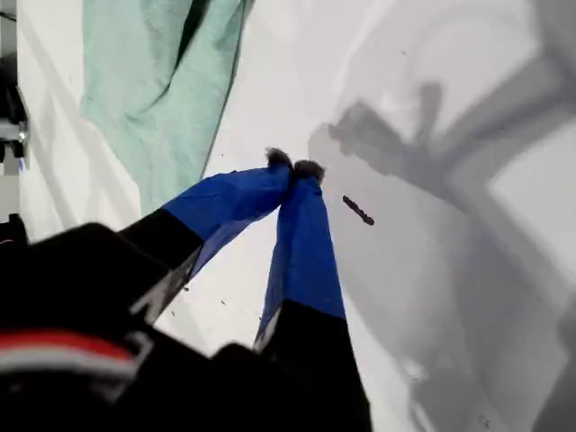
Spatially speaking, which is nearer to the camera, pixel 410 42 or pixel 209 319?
pixel 410 42

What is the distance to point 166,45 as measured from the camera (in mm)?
240

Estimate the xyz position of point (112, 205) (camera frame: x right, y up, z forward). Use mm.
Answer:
(-175, 11, 447)

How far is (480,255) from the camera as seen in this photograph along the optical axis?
0.158m

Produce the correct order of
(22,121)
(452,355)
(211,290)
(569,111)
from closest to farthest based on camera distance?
(569,111)
(452,355)
(211,290)
(22,121)

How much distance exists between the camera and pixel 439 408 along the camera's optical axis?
0.181 metres

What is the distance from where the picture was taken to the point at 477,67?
148mm

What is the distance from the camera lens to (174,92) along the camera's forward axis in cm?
27.6

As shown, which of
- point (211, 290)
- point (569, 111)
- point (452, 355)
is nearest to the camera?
point (569, 111)

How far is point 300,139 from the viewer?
21.6 centimetres

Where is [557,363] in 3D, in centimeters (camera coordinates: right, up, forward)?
(8.9, -4.8, 14.5)

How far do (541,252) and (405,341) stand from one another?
6.9 cm

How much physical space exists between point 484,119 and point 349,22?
0.071m

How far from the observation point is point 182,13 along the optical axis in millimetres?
219

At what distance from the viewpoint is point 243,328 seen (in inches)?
11.14

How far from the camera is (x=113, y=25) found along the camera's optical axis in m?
0.337

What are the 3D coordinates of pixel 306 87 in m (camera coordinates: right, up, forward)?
(0.010, 0.060, 0.207)

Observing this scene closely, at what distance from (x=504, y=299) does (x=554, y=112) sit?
6.4 cm

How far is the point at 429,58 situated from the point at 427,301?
0.093 meters

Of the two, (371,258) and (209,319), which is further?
(209,319)

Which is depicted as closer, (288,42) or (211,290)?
(288,42)

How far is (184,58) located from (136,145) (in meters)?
0.126

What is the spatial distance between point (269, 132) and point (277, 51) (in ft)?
0.131
